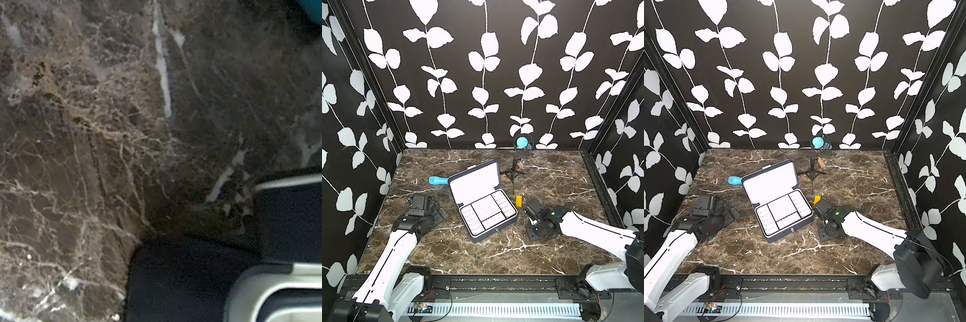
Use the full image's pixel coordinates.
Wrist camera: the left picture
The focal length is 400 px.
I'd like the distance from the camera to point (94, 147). About 8.3 in.
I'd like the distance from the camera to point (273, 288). About 7.3 in.
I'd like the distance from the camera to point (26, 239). About 7.4 in.
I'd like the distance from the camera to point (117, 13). About 8.5 in.
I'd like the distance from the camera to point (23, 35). About 7.2 in.
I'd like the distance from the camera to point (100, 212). About 8.4 in.
